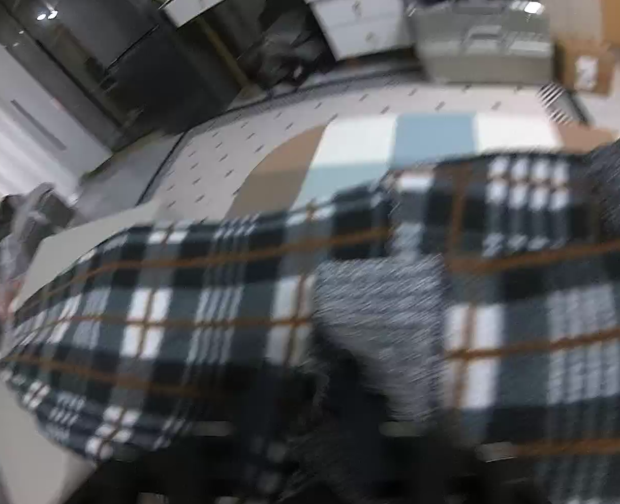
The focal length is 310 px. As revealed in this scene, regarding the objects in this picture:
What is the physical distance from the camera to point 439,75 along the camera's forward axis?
82.7 cm

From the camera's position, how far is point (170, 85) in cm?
141.5

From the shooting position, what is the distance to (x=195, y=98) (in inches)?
57.89

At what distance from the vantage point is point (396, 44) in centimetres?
98.4

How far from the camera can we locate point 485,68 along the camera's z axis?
738 mm

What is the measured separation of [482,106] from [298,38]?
82.9cm

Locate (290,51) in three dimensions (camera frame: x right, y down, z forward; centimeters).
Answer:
(-7.8, -90.7, 119.1)

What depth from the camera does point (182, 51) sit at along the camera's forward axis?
1222 mm

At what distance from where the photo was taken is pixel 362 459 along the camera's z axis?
6.5cm

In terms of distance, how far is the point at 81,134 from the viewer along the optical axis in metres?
2.105

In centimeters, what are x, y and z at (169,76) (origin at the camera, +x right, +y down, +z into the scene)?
(-73.0, -95.8, 135.7)

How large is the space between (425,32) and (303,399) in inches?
40.44

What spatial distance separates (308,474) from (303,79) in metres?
1.506

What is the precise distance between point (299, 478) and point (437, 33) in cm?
105.2

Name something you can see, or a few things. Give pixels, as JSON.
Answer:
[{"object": "plaid garment", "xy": [207, 300]}]
